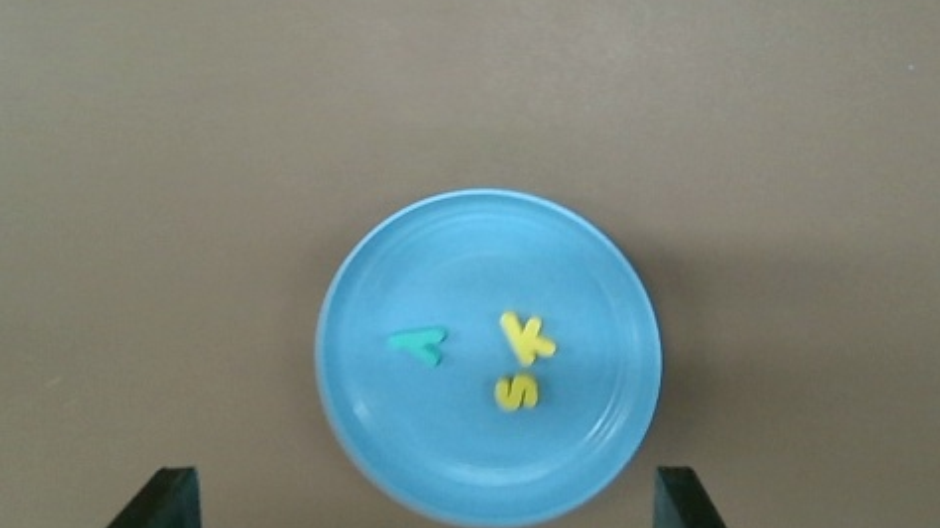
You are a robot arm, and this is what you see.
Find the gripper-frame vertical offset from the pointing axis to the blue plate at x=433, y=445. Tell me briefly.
It's 4.5 in down in the gripper's frame.
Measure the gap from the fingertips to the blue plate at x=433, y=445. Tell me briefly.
approx 12.2 in
